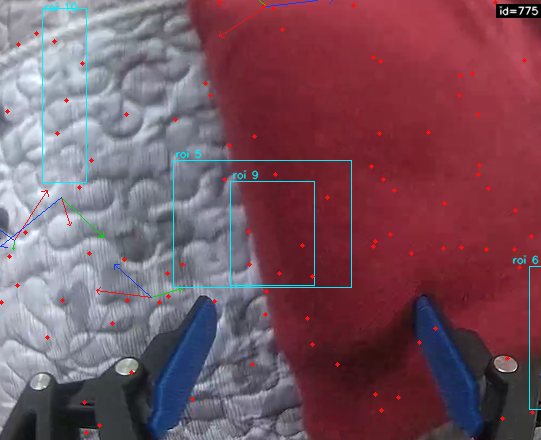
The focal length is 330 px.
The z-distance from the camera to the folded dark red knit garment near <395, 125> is 13.6 centimetres.
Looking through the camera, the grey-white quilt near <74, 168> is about 15.3 centimetres away.
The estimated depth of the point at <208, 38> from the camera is 15.0 centimetres.
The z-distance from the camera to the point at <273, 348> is 15.2 centimetres.
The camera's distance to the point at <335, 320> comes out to 13.5 centimetres.
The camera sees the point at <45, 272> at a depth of 14.4 centimetres.
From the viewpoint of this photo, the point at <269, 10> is 13.5 centimetres away.
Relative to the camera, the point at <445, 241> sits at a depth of 13.7 centimetres.
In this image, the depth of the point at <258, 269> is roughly 15.4 centimetres.
